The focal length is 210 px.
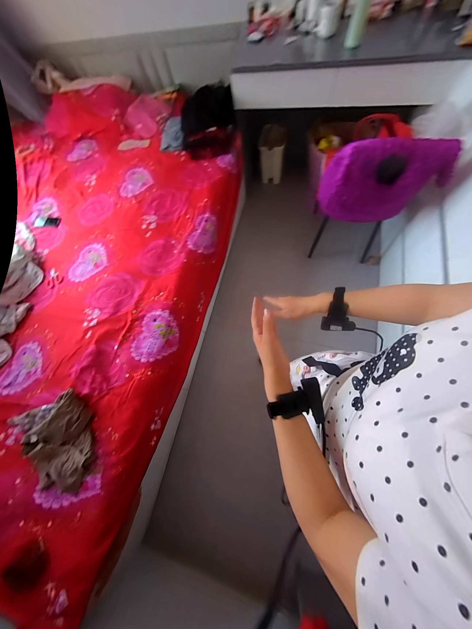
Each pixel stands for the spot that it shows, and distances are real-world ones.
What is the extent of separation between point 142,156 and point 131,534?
2237mm

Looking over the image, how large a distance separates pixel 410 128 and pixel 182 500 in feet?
7.758

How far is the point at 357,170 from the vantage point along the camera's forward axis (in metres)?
0.791

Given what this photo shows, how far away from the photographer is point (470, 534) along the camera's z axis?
0.129 metres

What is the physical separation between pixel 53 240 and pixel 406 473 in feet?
5.880

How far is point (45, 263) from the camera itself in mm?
1213

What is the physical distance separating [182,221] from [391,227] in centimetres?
128.6

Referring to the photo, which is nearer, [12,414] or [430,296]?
[430,296]

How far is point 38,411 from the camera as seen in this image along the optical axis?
86.9 cm

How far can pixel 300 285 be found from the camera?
171.7 centimetres

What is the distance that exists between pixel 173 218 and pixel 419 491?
1375 millimetres

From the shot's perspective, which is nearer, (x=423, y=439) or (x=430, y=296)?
(x=423, y=439)

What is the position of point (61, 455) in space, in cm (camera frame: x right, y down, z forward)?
(-66.5, 53.6, 80.2)

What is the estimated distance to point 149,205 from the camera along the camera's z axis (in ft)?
4.069

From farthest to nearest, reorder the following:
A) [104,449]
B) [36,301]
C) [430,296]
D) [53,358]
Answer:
1. [36,301]
2. [53,358]
3. [104,449]
4. [430,296]

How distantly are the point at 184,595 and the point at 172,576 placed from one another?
8.1cm

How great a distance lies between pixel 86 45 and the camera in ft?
5.007

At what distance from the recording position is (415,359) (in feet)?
0.719

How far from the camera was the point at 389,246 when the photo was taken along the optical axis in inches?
53.01

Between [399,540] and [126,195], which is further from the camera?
[126,195]

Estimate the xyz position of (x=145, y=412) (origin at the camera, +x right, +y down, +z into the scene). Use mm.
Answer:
(-387, 423, 905)

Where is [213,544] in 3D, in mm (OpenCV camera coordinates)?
(-128, 1292, 1184)

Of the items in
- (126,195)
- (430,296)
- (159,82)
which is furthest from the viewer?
(159,82)
